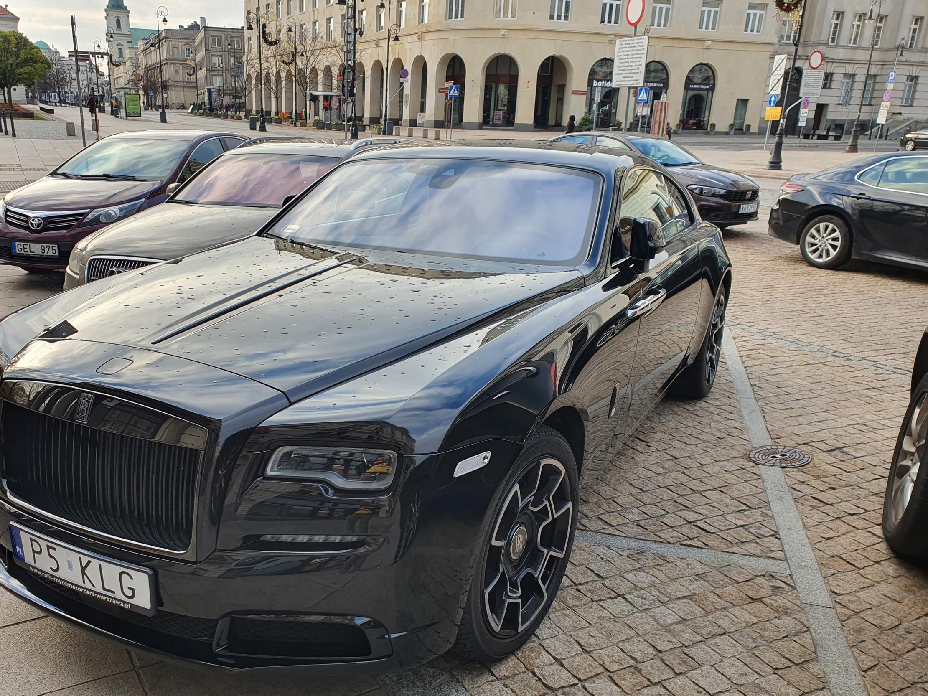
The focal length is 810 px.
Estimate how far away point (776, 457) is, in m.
4.914
